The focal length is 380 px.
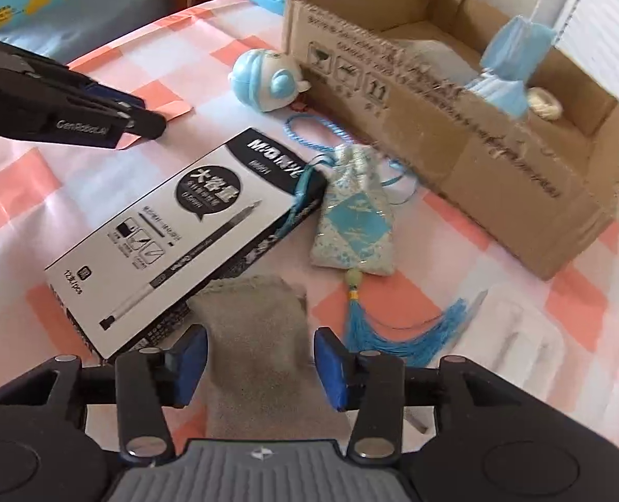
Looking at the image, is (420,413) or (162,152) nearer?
(420,413)

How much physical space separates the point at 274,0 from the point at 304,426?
406mm

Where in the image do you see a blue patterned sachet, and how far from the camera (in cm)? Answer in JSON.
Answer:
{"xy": [352, 217], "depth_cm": 21.3}

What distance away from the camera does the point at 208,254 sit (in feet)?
0.588

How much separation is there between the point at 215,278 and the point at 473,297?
15.1 cm

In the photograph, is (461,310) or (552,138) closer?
(461,310)

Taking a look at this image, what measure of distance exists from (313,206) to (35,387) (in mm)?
175

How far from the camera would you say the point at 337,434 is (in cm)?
14.1

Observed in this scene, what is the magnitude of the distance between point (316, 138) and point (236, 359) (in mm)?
178

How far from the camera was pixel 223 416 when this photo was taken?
0.437 ft

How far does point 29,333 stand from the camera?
0.524ft

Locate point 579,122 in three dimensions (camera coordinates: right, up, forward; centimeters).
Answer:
(30.7, 13.9, 33.3)

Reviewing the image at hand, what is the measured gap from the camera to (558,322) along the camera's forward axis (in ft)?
0.709

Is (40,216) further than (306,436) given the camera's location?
Yes

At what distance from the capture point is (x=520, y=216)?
0.211 meters

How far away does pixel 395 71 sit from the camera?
0.698 ft

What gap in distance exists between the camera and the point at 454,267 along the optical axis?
22.8 cm

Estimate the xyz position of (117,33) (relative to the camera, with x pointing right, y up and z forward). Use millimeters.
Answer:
(-315, 374, 518)

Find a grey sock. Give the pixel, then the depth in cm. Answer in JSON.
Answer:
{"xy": [254, 330], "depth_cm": 14.2}
